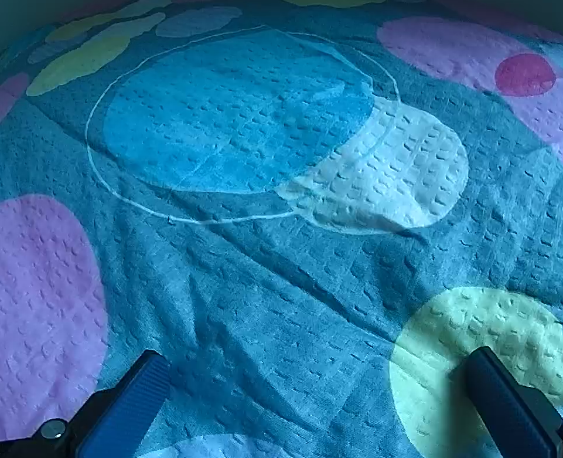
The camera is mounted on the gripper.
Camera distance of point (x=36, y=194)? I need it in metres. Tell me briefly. Point (x=36, y=194) is at a depth of 0.158 m.
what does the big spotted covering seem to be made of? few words crinkled, textured fabric
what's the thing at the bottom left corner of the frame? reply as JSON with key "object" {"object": "gripper finger"}
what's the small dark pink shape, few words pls a round printed dot
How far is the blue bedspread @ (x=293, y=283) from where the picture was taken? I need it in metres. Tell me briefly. The camera sees the blue bedspread @ (x=293, y=283) at a depth of 0.111 m.
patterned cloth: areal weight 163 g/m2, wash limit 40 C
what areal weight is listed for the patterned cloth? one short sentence The patterned cloth's areal weight is listed as 163 g/m2.
